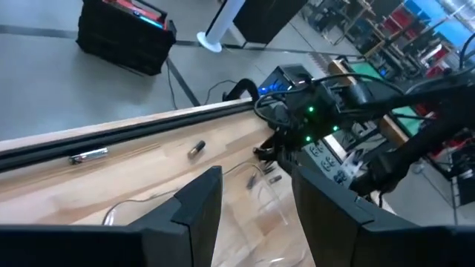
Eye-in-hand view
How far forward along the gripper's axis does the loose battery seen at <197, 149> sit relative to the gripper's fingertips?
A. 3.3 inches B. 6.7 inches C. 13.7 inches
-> C
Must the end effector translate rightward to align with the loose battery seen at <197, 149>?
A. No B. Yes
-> A
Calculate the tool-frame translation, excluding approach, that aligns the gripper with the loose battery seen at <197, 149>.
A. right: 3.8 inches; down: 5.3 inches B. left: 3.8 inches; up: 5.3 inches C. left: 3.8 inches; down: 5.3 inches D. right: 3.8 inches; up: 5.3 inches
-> C
